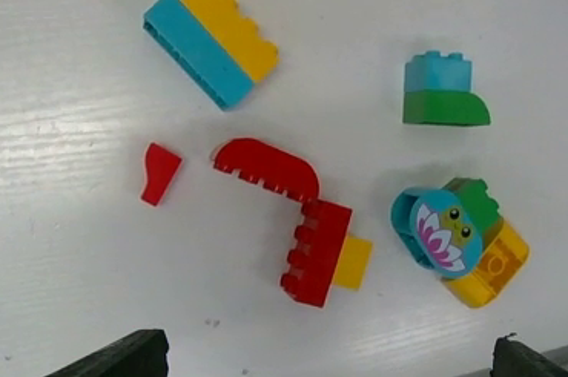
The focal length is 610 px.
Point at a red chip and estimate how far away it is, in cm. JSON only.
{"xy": [160, 170], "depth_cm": 34.1}
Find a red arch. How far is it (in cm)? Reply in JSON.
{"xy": [266, 166], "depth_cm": 34.5}
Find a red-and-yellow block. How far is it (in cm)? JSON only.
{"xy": [320, 249], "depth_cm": 36.4}
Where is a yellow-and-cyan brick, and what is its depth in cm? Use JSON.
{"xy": [211, 36], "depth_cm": 32.0}
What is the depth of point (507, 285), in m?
0.450
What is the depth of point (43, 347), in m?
0.351
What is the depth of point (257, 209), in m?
0.377
